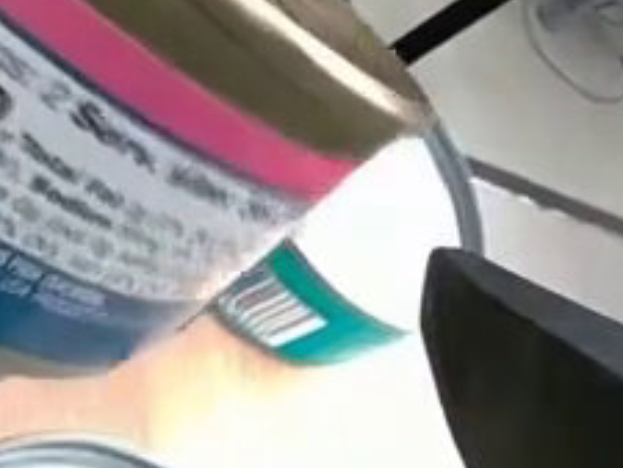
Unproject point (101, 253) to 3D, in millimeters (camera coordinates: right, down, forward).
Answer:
(-20, 2, 83)

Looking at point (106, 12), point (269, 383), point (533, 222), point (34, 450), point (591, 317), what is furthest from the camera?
point (533, 222)

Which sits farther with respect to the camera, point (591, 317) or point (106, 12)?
point (591, 317)

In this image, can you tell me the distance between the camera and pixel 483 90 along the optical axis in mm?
2538

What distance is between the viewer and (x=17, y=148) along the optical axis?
0.074 meters

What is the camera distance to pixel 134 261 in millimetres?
85

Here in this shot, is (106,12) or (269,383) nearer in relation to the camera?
(106,12)

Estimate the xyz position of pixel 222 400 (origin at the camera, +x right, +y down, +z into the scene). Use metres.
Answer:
(-0.020, 0.036, 0.203)

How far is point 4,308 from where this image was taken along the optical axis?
0.082m

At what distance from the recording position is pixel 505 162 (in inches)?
96.16

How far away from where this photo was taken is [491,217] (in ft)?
7.410

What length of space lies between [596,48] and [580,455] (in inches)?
134.68

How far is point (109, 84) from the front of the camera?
73 millimetres

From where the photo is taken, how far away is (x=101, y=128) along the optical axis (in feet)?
0.247

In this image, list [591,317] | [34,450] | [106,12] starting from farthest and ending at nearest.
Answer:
[34,450] > [591,317] > [106,12]

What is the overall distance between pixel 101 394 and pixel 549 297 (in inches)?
4.26

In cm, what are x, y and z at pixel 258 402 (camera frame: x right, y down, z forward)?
(-1.3, 3.8, 21.1)

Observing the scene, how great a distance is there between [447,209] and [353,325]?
0.051 m

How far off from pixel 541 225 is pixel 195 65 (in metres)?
2.421

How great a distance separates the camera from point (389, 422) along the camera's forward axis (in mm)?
244

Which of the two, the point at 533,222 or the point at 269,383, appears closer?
the point at 269,383

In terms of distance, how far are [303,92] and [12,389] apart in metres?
0.108
